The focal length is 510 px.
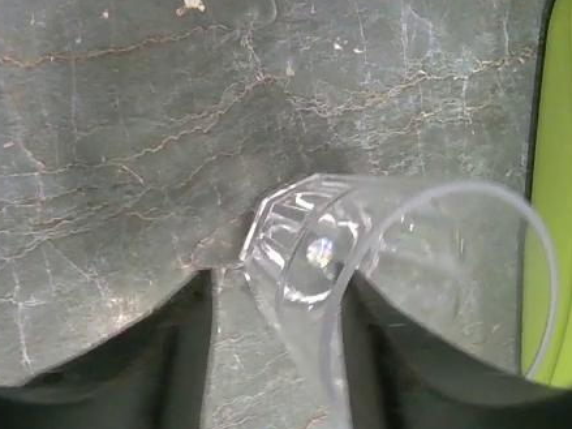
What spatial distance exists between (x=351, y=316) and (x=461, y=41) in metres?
0.183

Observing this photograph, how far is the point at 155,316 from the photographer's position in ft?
0.353

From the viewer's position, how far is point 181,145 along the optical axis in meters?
0.191

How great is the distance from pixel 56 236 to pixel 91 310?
0.099ft

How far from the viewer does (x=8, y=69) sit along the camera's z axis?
0.160 m

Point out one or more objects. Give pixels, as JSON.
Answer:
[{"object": "glass", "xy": [404, 257]}]

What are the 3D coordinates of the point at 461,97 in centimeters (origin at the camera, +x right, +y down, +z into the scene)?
(8.8, -5.9, 25.7)

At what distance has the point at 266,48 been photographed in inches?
7.94

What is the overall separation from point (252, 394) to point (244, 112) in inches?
4.74

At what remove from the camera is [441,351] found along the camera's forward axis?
3.47 inches

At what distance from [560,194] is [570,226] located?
0.69 inches

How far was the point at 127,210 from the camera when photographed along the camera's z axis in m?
0.185

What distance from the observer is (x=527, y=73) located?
0.278 metres

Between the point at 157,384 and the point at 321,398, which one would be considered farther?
the point at 321,398

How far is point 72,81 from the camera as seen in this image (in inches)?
6.67

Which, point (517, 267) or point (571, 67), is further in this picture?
point (517, 267)

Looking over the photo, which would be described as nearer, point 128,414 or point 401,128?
point 128,414

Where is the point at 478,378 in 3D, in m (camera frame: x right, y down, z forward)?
(0.028, 0.024, 0.074)
